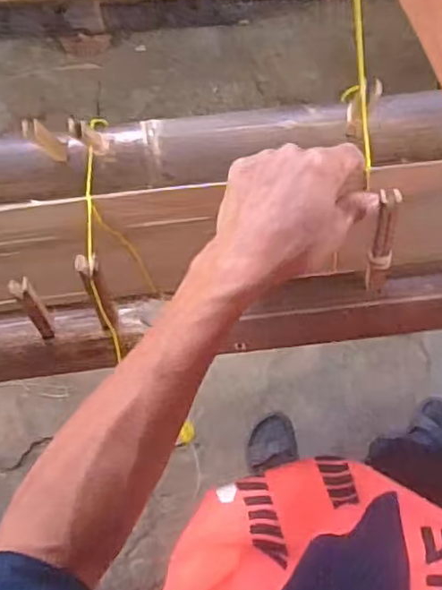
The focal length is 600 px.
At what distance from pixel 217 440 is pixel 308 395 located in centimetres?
20.9

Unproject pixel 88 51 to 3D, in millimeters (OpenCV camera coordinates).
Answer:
(-310, -568, 1410)

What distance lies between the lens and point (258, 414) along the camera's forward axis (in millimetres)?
1258

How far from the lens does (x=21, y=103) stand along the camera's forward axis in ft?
4.620

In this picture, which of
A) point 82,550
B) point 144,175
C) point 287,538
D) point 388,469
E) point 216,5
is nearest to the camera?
point 82,550

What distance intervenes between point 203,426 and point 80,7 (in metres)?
0.982

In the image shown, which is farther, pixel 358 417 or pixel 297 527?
pixel 358 417

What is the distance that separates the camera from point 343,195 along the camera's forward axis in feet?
1.228

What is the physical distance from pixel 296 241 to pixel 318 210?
0.022 metres

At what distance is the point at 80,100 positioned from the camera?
1397 mm

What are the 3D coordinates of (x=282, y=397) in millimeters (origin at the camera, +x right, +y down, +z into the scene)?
(129, 215, 1261)

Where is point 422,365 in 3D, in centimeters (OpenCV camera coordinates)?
(42.1, 14.8, 124.5)

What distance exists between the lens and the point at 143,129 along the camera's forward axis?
0.468 m

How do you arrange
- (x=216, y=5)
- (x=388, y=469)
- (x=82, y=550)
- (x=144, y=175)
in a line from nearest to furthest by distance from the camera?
(x=82, y=550) < (x=144, y=175) < (x=388, y=469) < (x=216, y=5)

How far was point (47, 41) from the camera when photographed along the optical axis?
1.424 metres

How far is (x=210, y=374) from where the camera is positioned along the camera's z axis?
1.270m

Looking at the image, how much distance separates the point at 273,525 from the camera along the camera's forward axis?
444 mm

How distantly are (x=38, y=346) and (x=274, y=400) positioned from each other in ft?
2.912

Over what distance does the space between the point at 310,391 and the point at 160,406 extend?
967 mm

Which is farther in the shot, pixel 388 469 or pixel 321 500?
pixel 388 469

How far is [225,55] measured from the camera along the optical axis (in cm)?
135.4

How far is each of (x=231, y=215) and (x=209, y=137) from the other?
13.5 cm

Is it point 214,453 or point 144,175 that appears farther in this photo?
point 214,453
